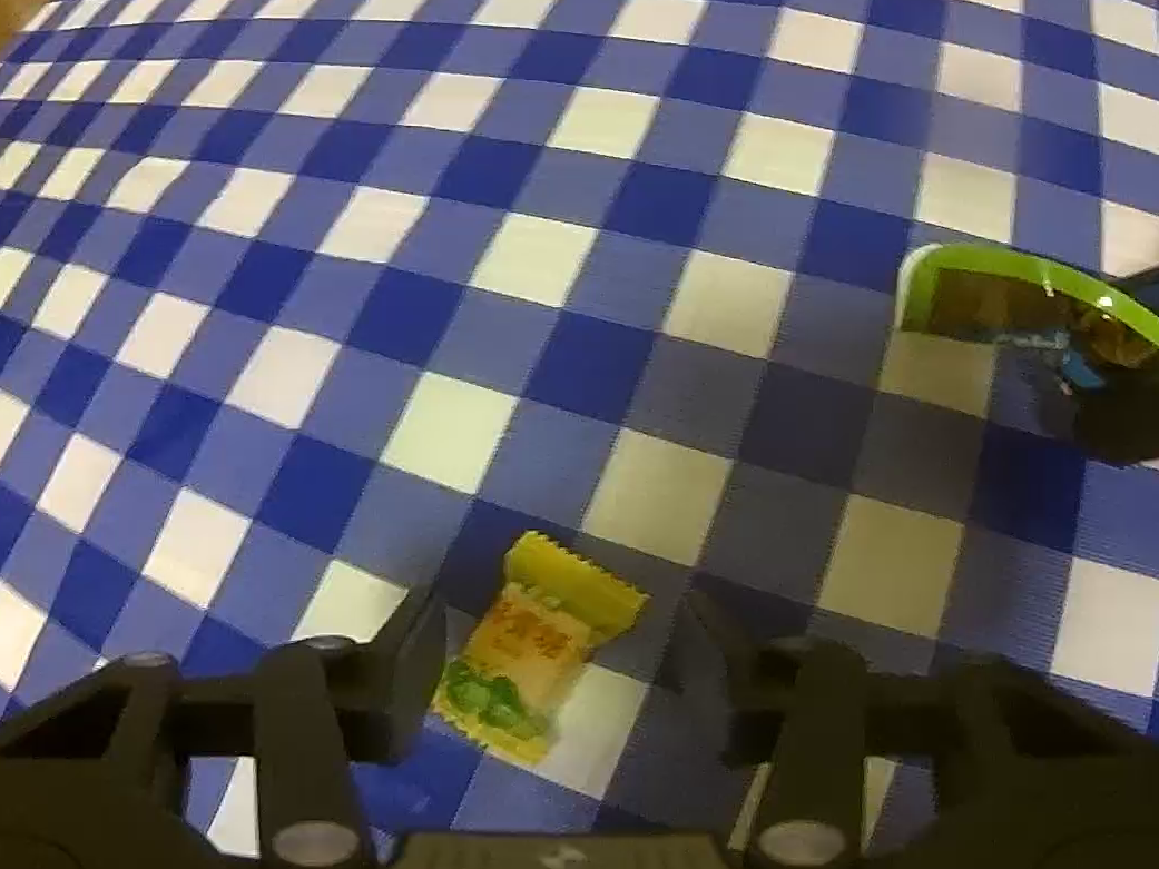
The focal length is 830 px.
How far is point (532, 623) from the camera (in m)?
0.17
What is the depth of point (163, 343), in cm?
24.5
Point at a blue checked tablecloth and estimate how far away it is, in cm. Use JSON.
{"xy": [539, 147], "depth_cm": 24.8}
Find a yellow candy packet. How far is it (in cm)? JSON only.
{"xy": [537, 670], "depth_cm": 16.6}
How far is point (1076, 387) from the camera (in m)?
0.14
